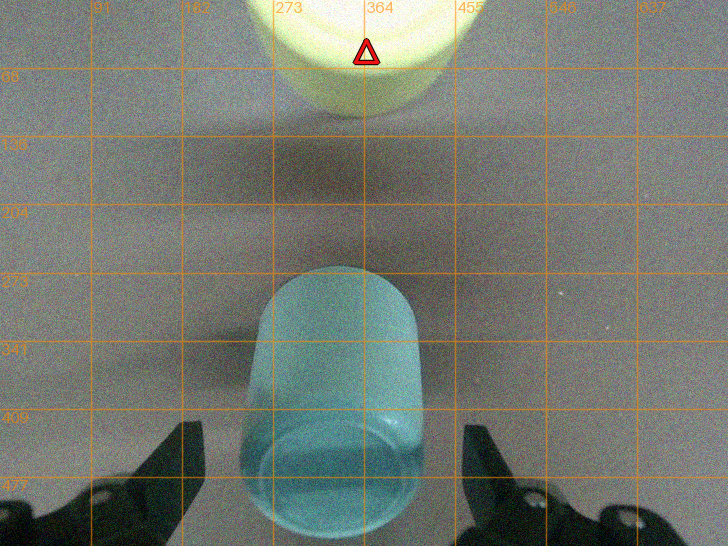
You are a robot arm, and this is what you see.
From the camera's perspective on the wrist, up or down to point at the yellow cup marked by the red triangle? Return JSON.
{"result": "up"}
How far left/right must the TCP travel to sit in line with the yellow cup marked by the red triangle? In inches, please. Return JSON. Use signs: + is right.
{"right_in": 0.4}
